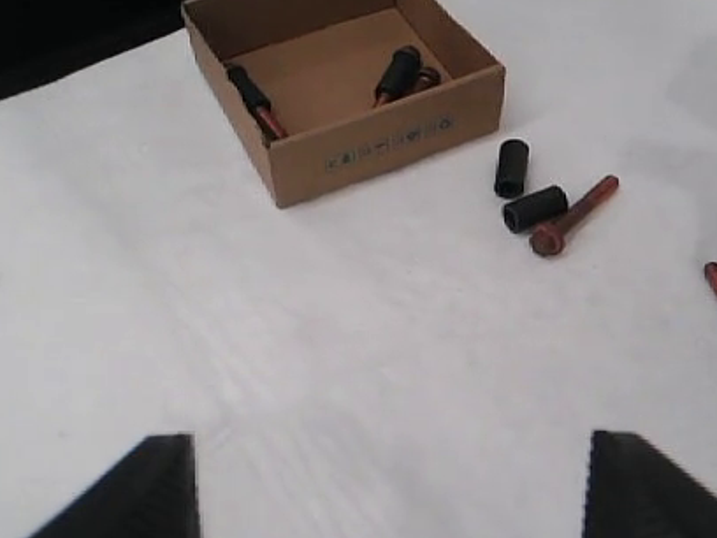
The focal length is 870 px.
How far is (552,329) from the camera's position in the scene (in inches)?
18.04

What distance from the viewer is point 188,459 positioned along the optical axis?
0.377ft

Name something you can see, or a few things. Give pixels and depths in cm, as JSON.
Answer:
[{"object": "cardboard box", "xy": [378, 153], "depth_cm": 51.3}, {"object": "rusty bolt", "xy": [575, 215], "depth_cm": 49.1}]

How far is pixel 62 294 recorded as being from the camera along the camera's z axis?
0.486m

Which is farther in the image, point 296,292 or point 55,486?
point 296,292

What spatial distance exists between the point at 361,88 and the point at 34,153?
0.212 m

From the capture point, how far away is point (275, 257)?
49.5 cm

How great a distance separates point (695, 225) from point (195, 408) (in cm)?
29.6

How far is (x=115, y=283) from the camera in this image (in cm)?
48.9

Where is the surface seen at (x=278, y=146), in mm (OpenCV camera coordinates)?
(-44, -67, 476)

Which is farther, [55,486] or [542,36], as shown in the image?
[542,36]

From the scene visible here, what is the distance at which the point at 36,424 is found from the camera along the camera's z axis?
43.8 cm

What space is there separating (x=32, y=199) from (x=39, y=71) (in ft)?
0.476

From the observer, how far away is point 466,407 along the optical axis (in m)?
0.433

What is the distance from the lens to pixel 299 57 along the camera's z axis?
0.598 metres

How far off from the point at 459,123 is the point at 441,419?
0.190 metres

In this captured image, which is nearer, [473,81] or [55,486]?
[55,486]

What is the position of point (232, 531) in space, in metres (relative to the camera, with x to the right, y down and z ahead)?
(-0.057, 0.120, 0.401)
